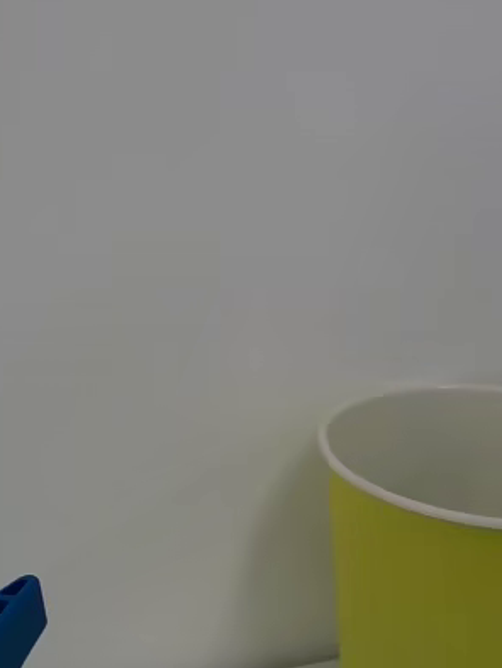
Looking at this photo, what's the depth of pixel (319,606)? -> 516 mm.
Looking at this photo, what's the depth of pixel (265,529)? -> 491 mm.
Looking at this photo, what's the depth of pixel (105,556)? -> 473 mm.
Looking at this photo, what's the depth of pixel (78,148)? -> 414 mm.
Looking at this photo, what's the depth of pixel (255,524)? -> 489 mm.
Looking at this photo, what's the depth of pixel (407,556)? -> 333 mm.
